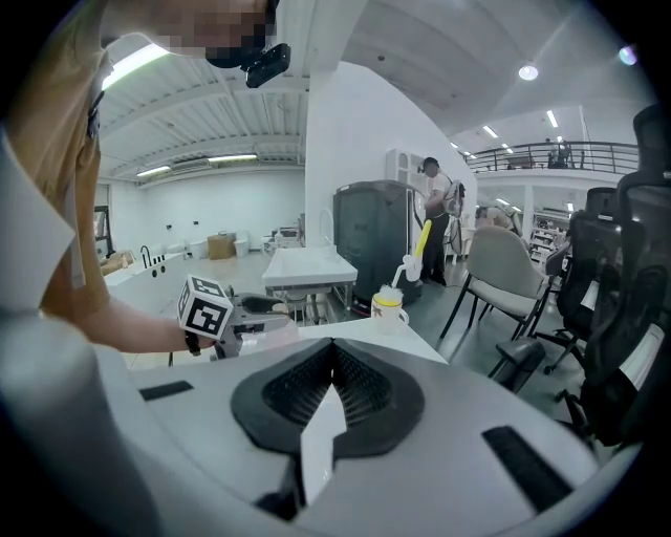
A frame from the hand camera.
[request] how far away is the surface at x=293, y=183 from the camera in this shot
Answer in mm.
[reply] ~4233 millimetres
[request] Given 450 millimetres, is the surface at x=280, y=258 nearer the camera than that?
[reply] Nope
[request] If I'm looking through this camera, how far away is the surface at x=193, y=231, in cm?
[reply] ~384.4 centimetres
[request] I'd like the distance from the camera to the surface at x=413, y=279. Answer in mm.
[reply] ~1289 millimetres
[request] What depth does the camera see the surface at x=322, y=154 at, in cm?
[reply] ~126.8 centimetres
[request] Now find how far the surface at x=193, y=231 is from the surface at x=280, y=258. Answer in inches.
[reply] ~192.5 inches
